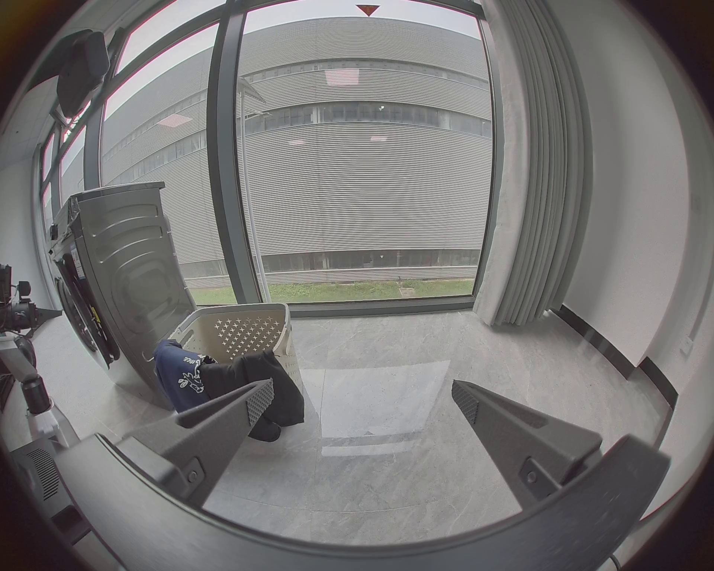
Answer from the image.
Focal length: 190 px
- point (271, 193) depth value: 0.91 m
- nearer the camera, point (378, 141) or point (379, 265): point (378, 141)
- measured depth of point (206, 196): 0.85 m
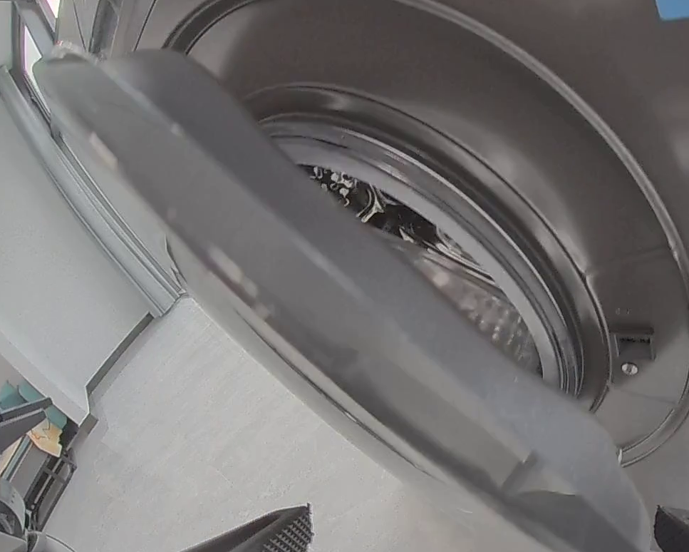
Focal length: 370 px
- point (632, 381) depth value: 0.15 m
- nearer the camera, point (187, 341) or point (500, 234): point (500, 234)
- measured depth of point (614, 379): 0.16 m
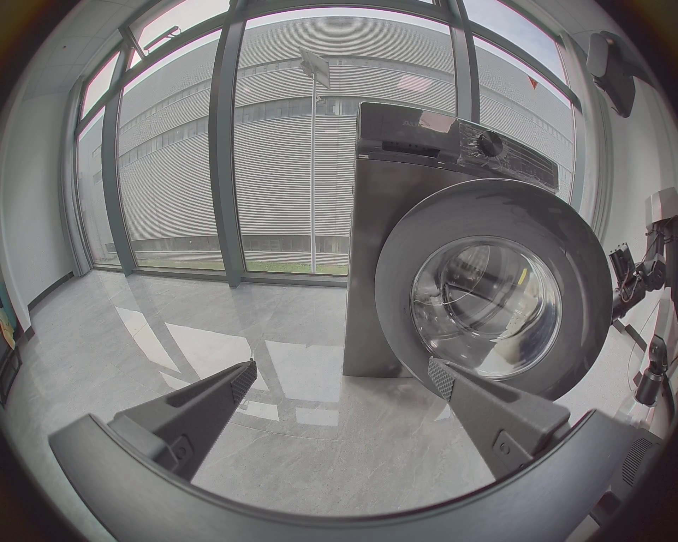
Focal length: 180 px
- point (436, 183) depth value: 0.34 m
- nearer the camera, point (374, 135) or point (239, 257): point (374, 135)
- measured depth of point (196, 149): 0.90 m
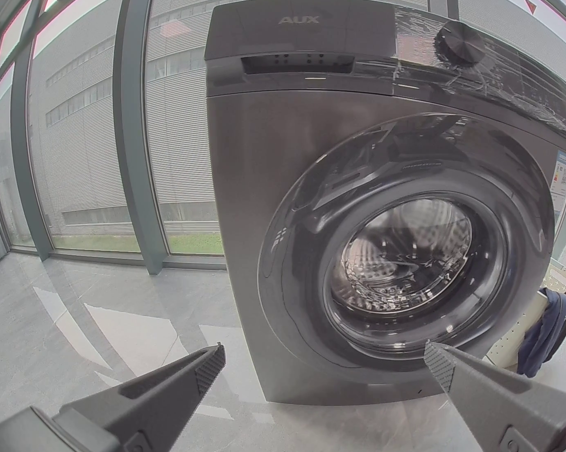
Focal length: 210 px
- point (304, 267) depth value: 0.27 m
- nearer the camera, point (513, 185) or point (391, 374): point (513, 185)
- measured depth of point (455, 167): 0.20 m
